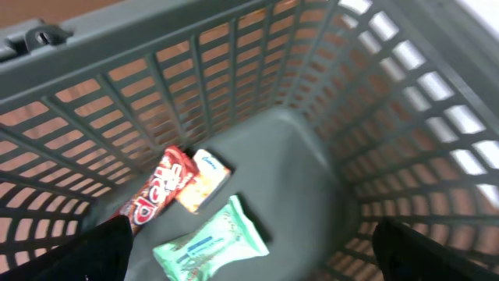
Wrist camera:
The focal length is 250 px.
Query: How far away is the red snack packet near <175, 171> from the hand's fingertips? (Unit: centimetres)
Result: The gap is 25.3 centimeters.
Query: how far ahead along the gripper direction is the green packet near <226, 242>
(Unit: centimetres)
Result: Looks like 15.5 centimeters.
Query: camera view, up or down, to get the fingers pointed at the green packet near <226, 242>
Result: Head down to aim at the green packet near <226, 242>.
Query: For the next grasp on the green packet near <226, 242>, shift left or shift right?
Result: Pretty sure it's left.
